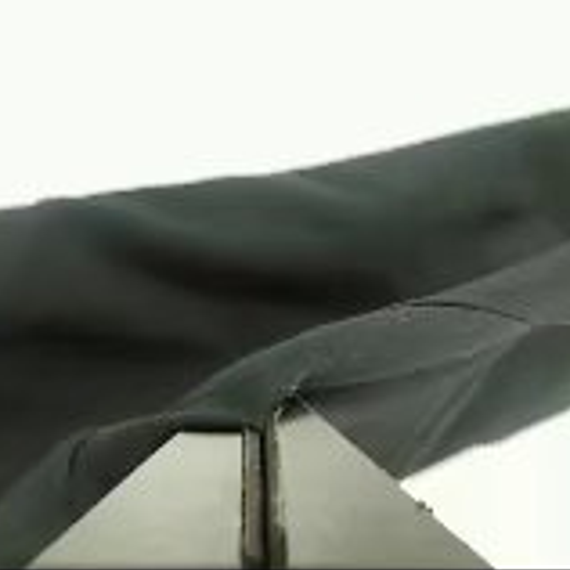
Estimate how far from the lens the point at (84,131) is.
=> 29.7 centimetres
Find the depth of the point at (131,55).
=> 30.7 centimetres
Which has the larger distance to the camera, the point at (59,23) or the point at (308,30)?
=> The point at (308,30)
Which is nearest the camera out of the point at (362,106) and the point at (153,19)?
=> The point at (153,19)
